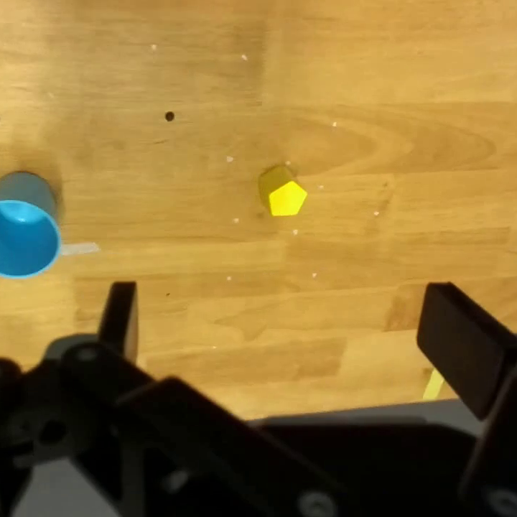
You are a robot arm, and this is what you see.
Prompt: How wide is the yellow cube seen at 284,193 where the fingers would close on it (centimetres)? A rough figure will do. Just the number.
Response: 4

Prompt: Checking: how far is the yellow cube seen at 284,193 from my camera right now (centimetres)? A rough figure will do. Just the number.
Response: 54

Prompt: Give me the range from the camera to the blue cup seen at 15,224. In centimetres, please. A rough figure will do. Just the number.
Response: 53

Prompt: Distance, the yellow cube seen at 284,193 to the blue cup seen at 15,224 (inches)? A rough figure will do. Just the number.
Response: 11

